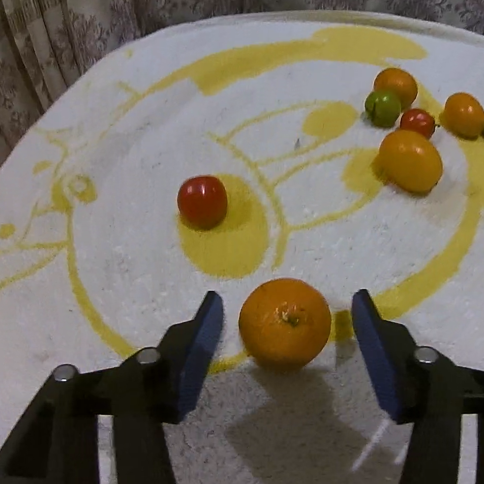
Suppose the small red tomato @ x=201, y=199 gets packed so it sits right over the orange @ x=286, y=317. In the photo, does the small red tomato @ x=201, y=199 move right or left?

right

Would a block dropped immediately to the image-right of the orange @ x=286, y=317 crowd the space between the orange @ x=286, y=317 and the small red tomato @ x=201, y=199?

no

